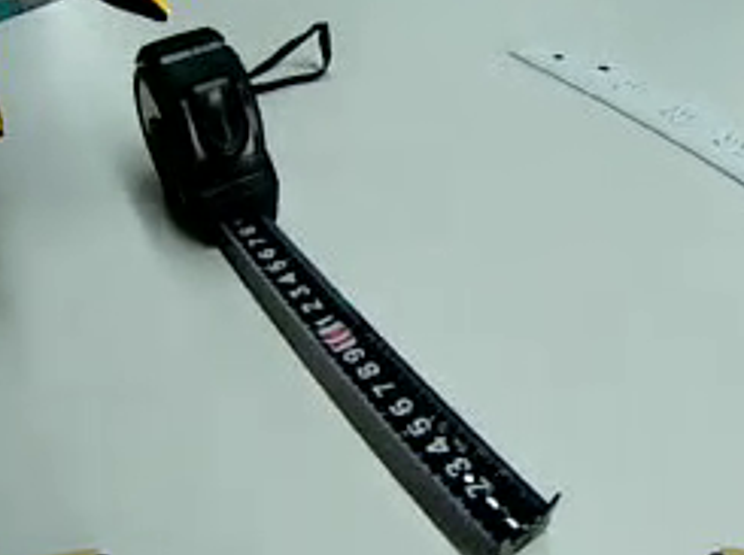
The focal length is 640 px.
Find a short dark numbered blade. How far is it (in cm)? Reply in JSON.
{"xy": [441, 459], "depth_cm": 19.9}
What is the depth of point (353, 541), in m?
0.19
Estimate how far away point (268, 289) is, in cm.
25.9
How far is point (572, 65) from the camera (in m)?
0.44
